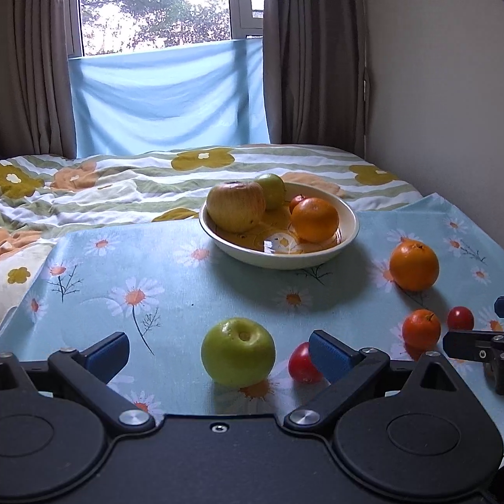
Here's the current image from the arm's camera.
**Please give distance of the bowl near (350, 225) from the flowered quilt near (1, 216). Reply in plain English.**
The bowl near (350, 225) and the flowered quilt near (1, 216) are 1135 millimetres apart.

**How far into the scene is the bowl, counting from the camera? Reply in plain English.**
The estimated depth of the bowl from the camera is 337 millimetres.

**Depth to the green apple near (238, 352), please. Reply in plain English.**
Measured from the camera, the green apple near (238, 352) is 185 millimetres away.

**i wonder if the green apple near (238, 352) is wider than 88 millimetres
Answer yes or no.**
no

**Give your best guess for how wide the wrinkled brownish apple near (235, 205) is. Reply in plain English.**
The wrinkled brownish apple near (235, 205) is approximately 71 millimetres in width.

